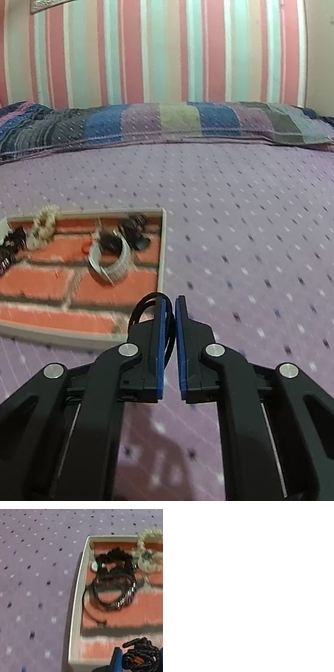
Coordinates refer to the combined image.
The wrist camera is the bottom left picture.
### Is the orange fleck at x=138, y=660 nearer than 200 millimetres to the camera or not?
yes

### is the camera less than 930 millimetres away from the point at x=61, y=514
yes

### Depth-wise, the point at x=53, y=645 or the point at x=143, y=654: which comes first? Reply in plain English.
Pretty sure it's the point at x=143, y=654.

